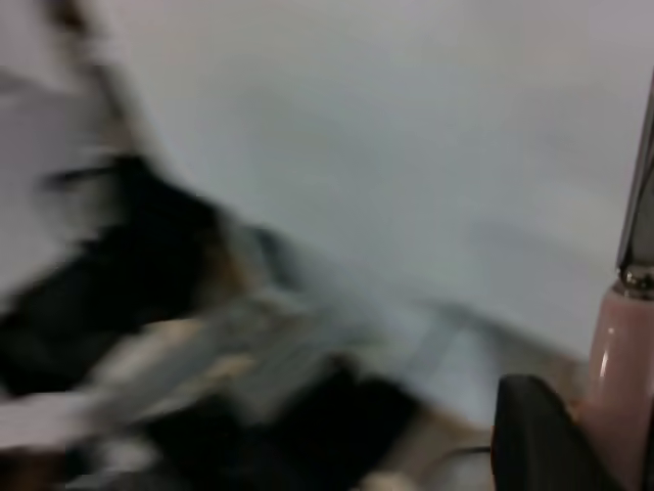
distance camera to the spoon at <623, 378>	10.4 cm
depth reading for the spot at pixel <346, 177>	47.9 cm
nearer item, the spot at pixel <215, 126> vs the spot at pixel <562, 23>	the spot at pixel <562, 23>
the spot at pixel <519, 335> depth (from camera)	42.3 cm
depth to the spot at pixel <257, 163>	57.3 cm
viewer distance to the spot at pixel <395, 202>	44.9 cm
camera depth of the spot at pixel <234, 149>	59.3 cm
